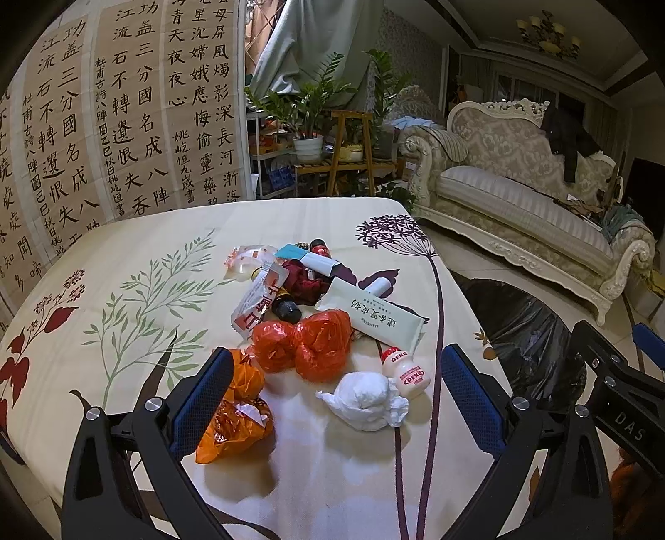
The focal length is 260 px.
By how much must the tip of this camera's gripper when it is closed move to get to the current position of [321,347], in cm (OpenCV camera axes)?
(-0.9, 1.0, 3.6)

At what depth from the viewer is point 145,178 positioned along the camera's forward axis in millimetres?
692

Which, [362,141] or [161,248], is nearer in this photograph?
[161,248]

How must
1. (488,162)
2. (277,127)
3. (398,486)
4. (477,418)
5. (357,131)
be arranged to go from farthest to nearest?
(488,162), (277,127), (357,131), (398,486), (477,418)

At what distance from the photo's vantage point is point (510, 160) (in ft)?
4.797

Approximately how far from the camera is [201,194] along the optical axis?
91.3cm

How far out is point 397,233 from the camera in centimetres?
35.9

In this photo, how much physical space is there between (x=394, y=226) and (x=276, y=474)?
348 millimetres

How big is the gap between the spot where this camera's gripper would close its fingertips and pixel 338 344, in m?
0.043

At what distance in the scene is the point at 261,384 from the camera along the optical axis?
150mm

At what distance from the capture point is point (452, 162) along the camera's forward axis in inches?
58.11

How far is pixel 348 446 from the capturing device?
5.65 inches

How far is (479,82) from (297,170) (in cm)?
513.1

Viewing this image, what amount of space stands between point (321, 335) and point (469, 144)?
2147mm

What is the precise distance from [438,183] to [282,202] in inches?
51.27

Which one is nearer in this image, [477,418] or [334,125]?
[477,418]

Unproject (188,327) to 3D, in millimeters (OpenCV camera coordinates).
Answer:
(-144, 47, 216)

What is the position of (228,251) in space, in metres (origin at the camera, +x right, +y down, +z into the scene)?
(-0.145, -0.038, 0.323)

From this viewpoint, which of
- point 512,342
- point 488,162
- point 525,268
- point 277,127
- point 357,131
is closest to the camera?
point 512,342

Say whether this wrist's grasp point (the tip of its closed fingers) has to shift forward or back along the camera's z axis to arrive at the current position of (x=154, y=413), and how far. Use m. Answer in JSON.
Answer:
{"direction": "back", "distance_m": 0.074}

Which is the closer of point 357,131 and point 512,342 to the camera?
point 512,342

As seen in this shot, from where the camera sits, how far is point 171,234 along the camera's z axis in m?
0.366

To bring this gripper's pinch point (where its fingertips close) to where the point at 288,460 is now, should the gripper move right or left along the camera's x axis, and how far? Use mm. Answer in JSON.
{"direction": "left", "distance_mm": 30}

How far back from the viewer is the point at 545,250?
111.5 centimetres

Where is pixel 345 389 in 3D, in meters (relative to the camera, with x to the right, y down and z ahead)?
(0.006, 0.069, 0.148)

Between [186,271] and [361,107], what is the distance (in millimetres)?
1652

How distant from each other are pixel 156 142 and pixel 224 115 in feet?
0.994
